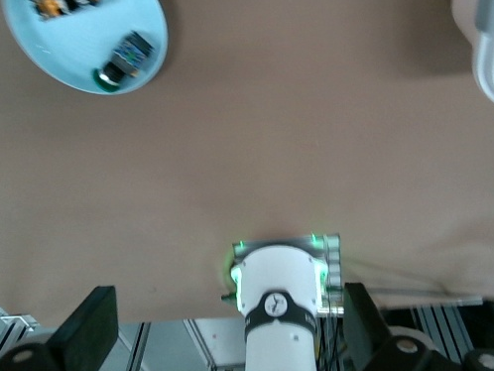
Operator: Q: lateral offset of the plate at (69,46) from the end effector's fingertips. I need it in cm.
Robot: left: 22.9cm
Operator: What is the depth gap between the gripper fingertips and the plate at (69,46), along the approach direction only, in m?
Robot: 0.338m
